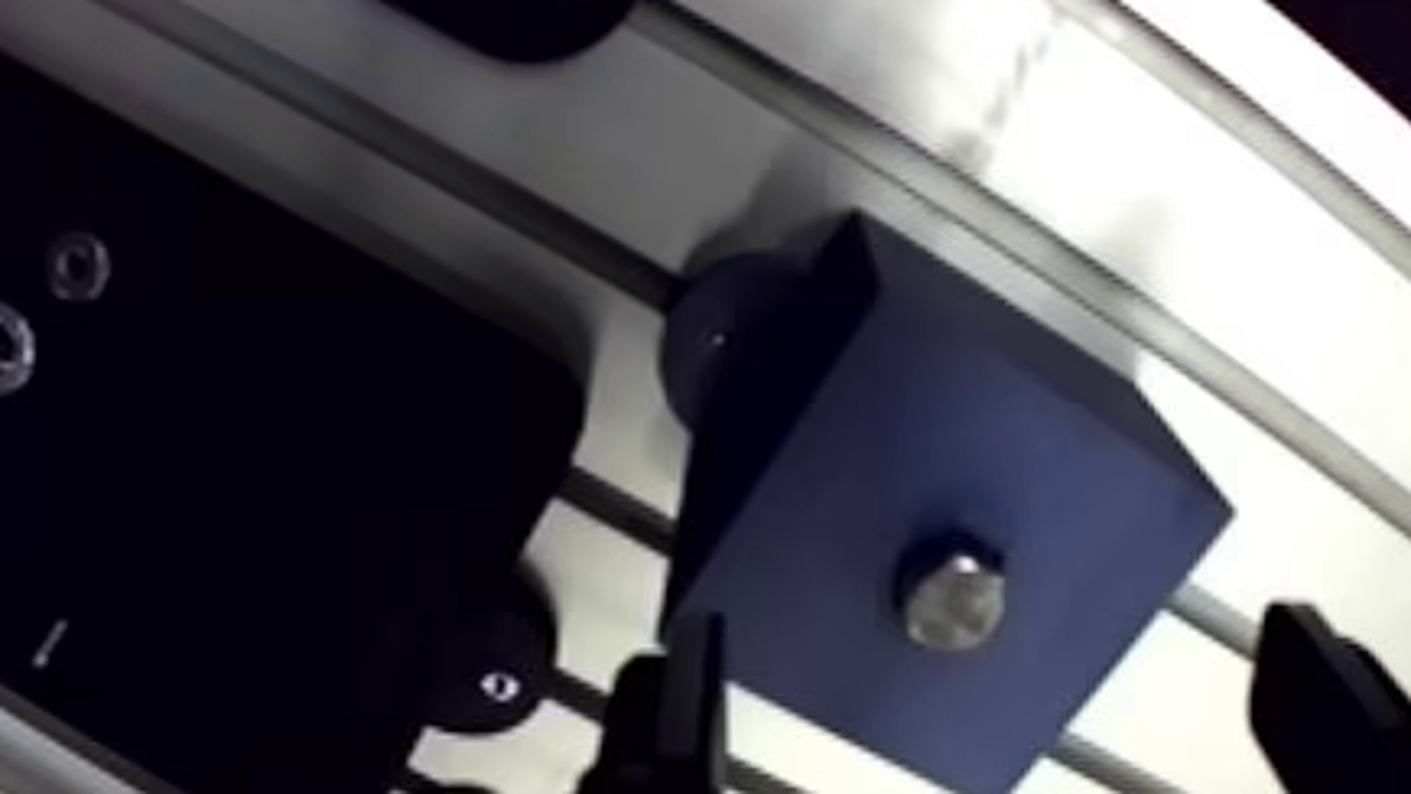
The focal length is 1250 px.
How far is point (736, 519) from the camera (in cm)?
20.7
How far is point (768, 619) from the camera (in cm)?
21.5
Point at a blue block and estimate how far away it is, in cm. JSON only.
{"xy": [908, 424], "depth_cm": 20.1}
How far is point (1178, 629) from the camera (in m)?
0.297
